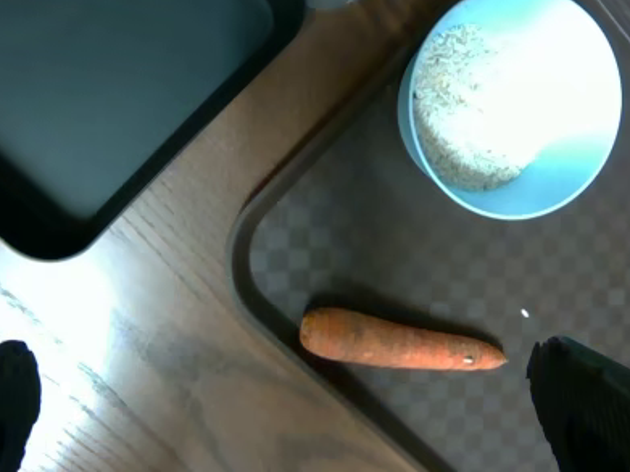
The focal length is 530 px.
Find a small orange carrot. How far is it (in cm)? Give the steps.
Pixel: (344, 335)
Opposite edges: (399, 367), (406, 326)
Span in the image = √((406 - 399)² + (367 - 326)²) = 42 px
Real span ≈ 2.3 cm
Distance = focal length · real span / span in the image = 530 · 2.3 / 42 = 29.0 cm
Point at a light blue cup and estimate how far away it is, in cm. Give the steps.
Pixel: (526, 13)
Opposite edges: (435, 182), (595, 21)
Span in the image = √((595 - 435)² + (182 - 21)²) = 227 px
Real span ≈ 11.7 cm
Distance = focal length · real span / span in the image = 530 · 11.7 / 227 = 27.3 cm
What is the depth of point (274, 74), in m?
0.294
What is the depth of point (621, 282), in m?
0.341
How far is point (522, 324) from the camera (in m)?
0.330
